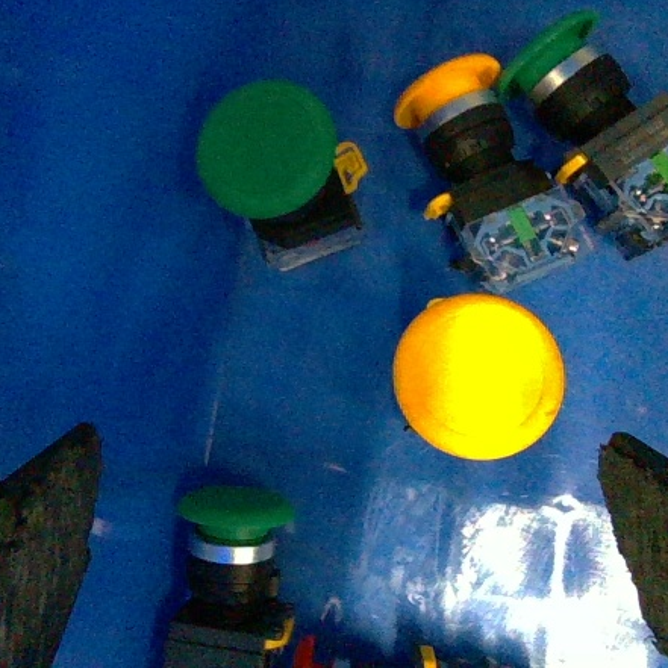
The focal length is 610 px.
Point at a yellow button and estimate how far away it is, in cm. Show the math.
Position in the image: (479, 377)
Edge pixels: (393, 377), (565, 377)
Size in the image = 565 - 393 = 172 px
True size ~ 3.9 cm
Distance = focal length * true size / size in the image = 610 * 3.9 / 172 = 13.8 cm
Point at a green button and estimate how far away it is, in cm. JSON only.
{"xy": [237, 524], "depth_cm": 18.2}
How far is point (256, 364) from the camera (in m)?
0.219
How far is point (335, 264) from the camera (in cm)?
22.0
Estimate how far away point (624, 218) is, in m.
0.190
